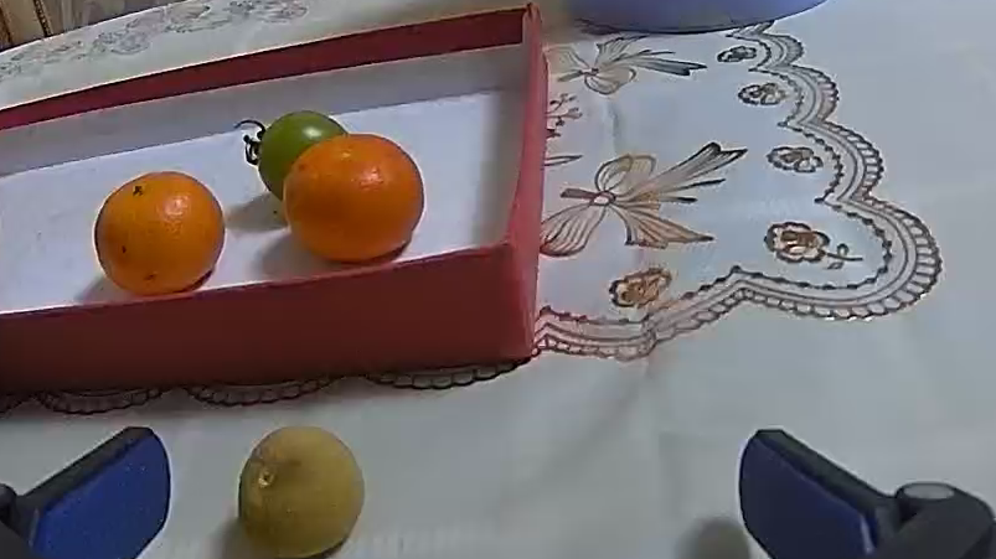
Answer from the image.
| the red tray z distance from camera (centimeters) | 39 |
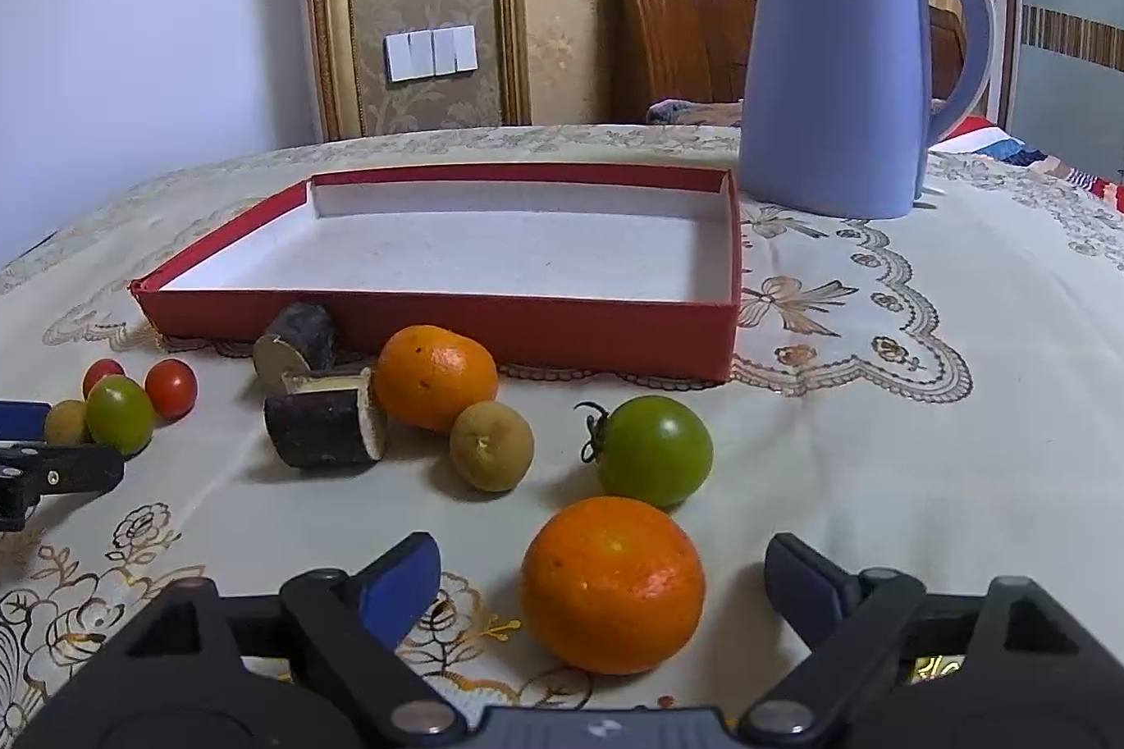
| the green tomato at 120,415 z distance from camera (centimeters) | 20 |
